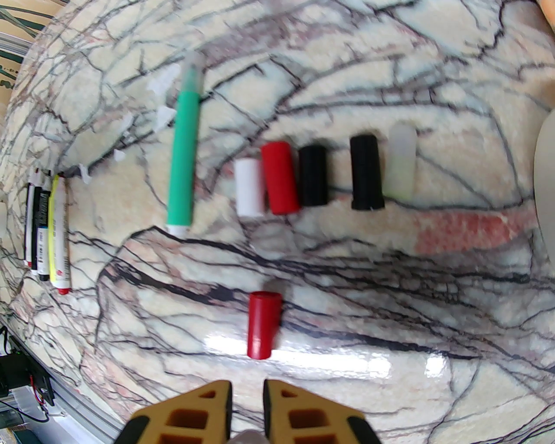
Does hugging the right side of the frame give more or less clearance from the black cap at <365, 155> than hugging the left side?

less

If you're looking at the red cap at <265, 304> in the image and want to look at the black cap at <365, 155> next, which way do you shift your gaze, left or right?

right

